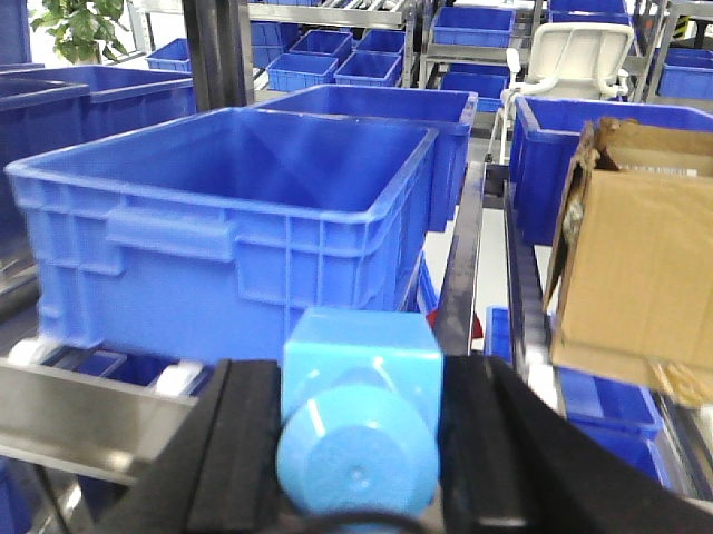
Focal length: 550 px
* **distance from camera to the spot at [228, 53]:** 1039 mm
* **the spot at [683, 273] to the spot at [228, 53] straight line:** 874 mm
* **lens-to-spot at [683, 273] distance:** 425 mm
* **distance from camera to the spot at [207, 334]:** 458 mm
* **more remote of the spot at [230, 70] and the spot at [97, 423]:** The spot at [230, 70]
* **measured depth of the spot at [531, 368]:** 525 mm
